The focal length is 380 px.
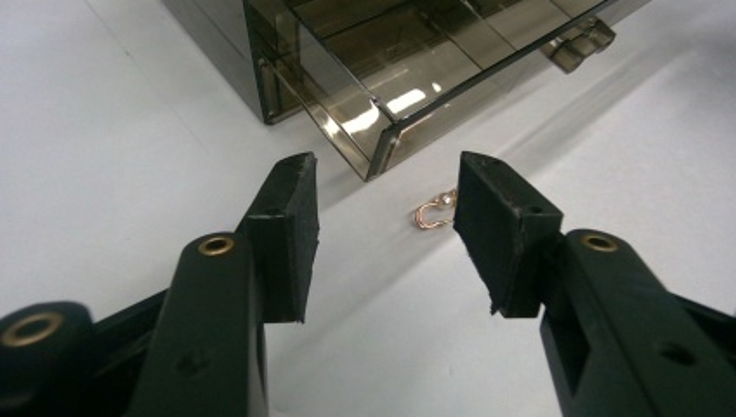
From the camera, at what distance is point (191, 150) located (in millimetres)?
167

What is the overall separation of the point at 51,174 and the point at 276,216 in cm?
13.4

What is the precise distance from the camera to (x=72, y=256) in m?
0.139

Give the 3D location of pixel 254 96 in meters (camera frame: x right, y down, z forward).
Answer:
(-0.050, -0.050, 0.166)

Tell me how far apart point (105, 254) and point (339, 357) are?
0.315 ft

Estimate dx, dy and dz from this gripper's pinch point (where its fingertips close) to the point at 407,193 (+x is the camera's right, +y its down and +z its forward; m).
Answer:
(0.013, -0.002, 0.064)

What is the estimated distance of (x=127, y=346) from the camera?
0.066m

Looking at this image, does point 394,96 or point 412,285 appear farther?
point 394,96

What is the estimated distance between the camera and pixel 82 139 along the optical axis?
162 mm

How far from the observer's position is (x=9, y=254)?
0.136m

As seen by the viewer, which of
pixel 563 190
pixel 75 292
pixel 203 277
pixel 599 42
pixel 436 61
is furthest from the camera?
pixel 436 61

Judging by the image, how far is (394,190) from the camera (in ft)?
0.565

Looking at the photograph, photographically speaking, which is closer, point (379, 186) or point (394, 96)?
point (379, 186)

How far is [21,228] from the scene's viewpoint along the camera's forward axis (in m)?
0.141

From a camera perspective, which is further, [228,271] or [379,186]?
[379,186]

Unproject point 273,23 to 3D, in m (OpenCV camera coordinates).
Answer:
(-0.034, -0.067, 0.135)

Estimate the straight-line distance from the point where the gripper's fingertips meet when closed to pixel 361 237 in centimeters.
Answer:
5.4

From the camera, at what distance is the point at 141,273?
0.457 ft

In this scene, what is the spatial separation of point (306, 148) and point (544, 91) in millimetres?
143

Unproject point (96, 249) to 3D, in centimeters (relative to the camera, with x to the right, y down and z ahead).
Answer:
(-10.3, 1.5, 14.1)

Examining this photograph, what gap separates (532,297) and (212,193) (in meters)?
0.130

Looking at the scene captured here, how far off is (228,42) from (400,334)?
13.6 centimetres

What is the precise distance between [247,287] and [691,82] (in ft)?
0.989

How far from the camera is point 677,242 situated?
0.593ft

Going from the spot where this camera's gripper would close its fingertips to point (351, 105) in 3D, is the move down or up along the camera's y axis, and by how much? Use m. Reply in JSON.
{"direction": "up", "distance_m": 0.029}

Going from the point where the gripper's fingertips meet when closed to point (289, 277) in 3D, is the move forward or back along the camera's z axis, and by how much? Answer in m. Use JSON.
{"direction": "back", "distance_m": 0.024}

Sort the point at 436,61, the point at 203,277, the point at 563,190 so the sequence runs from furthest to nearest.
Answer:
the point at 436,61 > the point at 563,190 > the point at 203,277
